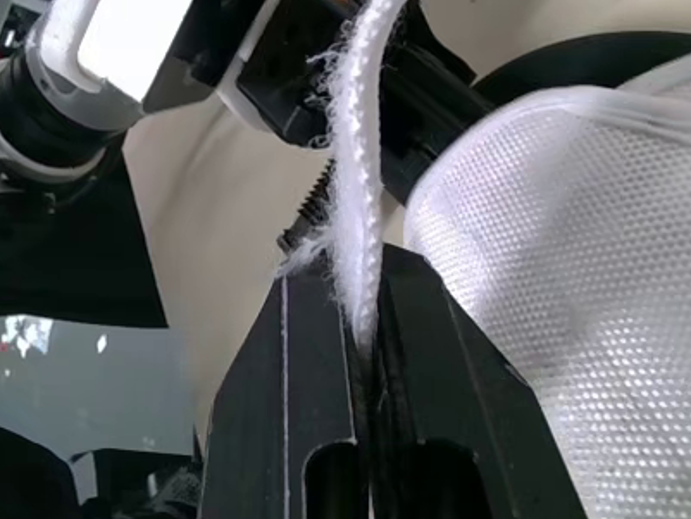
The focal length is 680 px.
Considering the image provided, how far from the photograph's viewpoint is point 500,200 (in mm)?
136

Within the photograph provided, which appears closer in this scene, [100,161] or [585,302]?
[585,302]

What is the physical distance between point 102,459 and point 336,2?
61.5 centimetres

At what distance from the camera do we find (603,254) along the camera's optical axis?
0.383ft

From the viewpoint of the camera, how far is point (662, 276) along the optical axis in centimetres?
10.9

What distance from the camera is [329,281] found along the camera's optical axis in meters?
0.081

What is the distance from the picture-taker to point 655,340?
0.106 metres

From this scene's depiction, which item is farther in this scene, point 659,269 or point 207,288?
point 207,288

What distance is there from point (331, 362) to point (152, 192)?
0.330m

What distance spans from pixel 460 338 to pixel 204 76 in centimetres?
12.3

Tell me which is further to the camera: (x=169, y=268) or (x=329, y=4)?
(x=169, y=268)

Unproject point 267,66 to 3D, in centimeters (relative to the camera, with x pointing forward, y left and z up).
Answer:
(17.2, 2.0, 5.0)

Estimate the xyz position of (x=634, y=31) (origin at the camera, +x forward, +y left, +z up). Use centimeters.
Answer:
(16.5, -7.0, 5.5)

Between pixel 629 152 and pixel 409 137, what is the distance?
7.0cm

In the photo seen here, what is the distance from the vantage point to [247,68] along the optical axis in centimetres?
17.6

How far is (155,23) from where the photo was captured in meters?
0.132

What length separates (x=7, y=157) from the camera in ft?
0.922

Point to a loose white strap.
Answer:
(355,131)
